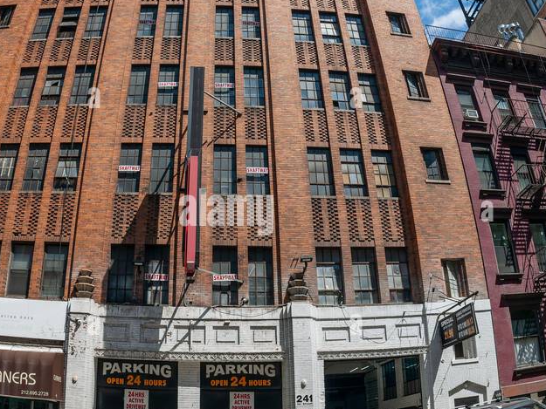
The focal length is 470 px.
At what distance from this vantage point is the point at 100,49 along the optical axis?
903 inches

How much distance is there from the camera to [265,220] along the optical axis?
19.7 meters

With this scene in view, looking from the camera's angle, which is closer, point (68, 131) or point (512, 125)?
point (68, 131)

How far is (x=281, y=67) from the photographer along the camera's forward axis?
22899 mm

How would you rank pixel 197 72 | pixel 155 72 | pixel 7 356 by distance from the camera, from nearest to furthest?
pixel 7 356, pixel 197 72, pixel 155 72

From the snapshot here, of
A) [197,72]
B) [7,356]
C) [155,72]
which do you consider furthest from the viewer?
[155,72]

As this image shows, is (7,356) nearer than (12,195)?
Yes

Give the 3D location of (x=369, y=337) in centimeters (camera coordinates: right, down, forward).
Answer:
(369, 525, 1822)

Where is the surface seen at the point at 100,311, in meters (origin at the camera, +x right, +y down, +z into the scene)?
(-6.73, 4.18, 17.09)

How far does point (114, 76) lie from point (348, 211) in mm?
12431

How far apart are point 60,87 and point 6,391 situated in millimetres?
14037

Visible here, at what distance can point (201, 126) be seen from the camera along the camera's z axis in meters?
18.4

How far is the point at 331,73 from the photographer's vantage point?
23.9m

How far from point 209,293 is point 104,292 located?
420 centimetres

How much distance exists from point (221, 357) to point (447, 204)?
11889 millimetres

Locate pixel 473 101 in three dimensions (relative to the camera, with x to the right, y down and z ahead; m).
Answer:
(9.86, -4.98, 25.22)

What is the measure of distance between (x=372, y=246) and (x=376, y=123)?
6224 mm

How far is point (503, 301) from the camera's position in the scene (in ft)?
67.5

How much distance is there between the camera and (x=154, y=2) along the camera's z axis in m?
24.8

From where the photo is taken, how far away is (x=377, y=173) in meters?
21.7

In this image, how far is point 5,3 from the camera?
24605 mm

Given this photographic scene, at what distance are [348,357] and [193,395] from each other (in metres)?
6.07

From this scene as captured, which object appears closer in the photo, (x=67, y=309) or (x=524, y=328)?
(x=67, y=309)
